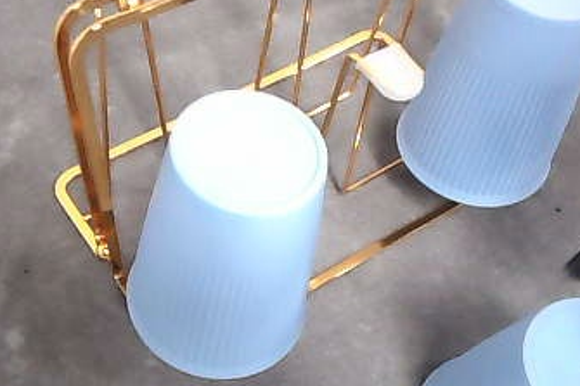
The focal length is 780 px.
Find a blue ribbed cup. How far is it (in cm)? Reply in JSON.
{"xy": [480, 134], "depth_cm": 37.2}
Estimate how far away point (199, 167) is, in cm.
26.4
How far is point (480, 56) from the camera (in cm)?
35.0
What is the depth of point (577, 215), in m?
0.464
